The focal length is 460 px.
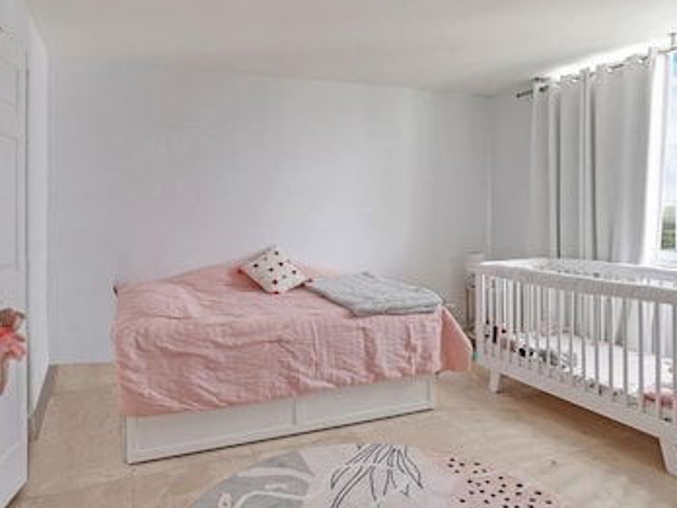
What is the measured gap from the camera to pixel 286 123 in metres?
3.97

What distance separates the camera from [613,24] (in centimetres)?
289

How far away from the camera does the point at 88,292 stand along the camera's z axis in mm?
3409

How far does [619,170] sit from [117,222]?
12.3 ft

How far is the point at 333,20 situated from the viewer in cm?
267

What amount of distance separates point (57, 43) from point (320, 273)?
8.71 feet

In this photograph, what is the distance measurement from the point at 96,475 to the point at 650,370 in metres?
3.01

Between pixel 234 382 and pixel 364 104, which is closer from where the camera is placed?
pixel 234 382

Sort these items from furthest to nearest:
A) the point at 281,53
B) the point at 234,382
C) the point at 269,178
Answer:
the point at 269,178 > the point at 281,53 > the point at 234,382

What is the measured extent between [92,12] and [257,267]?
2.15m

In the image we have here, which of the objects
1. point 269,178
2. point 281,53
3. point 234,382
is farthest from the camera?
point 269,178

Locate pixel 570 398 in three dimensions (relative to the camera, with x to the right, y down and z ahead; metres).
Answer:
(1.30, 0.80, 3.00)

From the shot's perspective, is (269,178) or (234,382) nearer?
(234,382)

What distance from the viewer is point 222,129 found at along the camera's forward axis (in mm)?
3723

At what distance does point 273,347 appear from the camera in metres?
2.57

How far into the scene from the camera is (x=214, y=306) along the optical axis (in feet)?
9.94

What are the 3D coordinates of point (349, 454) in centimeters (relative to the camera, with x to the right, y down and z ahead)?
(2, 101, 253)

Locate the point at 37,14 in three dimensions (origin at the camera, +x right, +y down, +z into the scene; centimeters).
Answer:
(-176, -140, 236)

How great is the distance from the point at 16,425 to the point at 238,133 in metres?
2.63

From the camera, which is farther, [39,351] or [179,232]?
[179,232]

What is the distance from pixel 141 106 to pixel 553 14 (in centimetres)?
289

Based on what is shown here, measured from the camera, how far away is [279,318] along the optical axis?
8.62ft

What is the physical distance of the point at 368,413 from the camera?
2.93 meters
